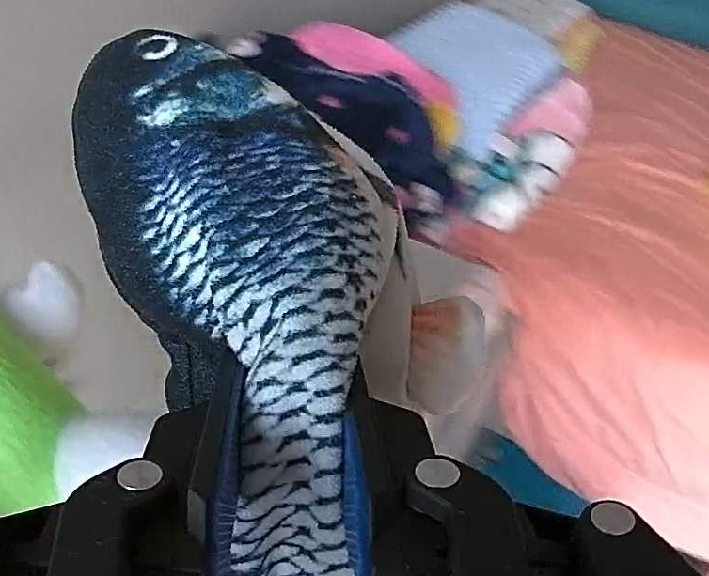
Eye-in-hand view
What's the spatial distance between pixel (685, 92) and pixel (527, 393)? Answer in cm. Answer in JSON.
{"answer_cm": 74.6}
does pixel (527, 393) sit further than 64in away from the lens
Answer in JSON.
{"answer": false}
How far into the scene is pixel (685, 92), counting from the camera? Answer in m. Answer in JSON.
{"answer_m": 1.017}
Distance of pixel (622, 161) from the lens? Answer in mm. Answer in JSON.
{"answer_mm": 856}
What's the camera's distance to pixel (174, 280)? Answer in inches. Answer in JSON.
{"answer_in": 4.1}
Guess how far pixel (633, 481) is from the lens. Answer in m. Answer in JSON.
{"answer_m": 0.764}
